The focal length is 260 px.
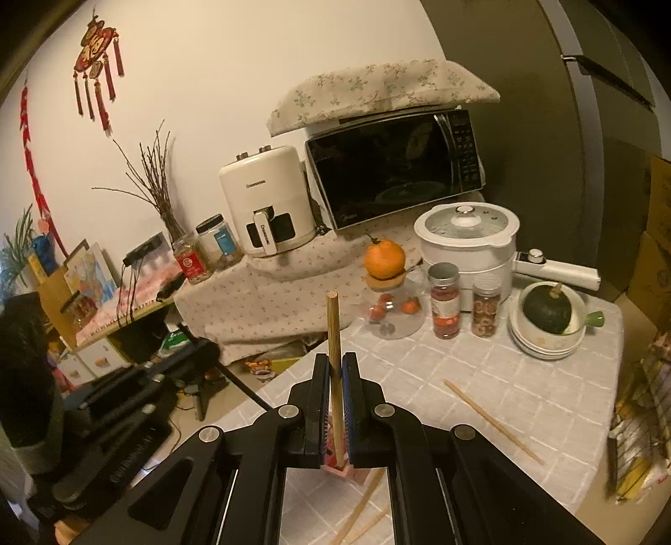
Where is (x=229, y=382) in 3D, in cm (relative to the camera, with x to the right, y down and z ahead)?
(-43.2, 35.1, 93.4)

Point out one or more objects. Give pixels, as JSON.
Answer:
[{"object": "light wooden chopstick", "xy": [334, 331]}]

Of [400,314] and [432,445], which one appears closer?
[432,445]

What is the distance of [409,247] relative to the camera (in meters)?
0.72

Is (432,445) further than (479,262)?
No

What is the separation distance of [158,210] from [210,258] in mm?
331

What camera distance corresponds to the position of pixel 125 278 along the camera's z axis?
0.86 meters

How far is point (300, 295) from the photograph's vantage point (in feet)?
2.53

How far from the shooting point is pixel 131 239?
84.7 cm

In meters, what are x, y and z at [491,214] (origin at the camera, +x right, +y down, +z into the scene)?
(0.343, -0.180, 0.480)

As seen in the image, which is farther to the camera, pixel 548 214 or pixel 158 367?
pixel 548 214

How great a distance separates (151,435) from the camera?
8.2cm

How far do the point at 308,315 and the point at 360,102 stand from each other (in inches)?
23.86

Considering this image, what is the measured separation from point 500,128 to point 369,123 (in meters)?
0.47

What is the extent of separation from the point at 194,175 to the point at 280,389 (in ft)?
2.66

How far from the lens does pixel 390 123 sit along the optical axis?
50.6 cm

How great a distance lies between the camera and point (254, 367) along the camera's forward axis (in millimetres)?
792

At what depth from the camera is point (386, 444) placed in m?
0.07
